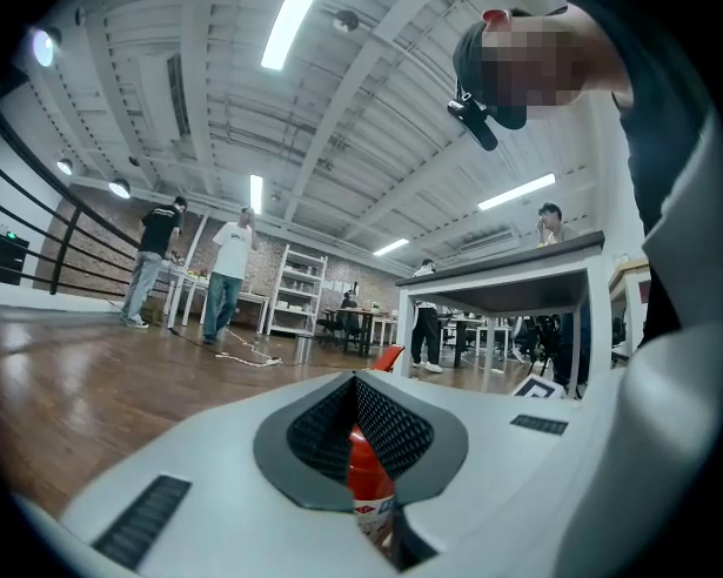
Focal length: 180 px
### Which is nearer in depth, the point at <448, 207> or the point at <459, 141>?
the point at <459, 141>

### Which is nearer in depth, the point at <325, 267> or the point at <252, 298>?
the point at <252, 298>

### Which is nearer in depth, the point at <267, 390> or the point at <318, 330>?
the point at <267, 390>

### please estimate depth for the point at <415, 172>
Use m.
2.50 meters

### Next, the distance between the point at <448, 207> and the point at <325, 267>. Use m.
3.04 meters

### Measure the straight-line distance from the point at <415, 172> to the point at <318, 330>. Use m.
4.01 meters

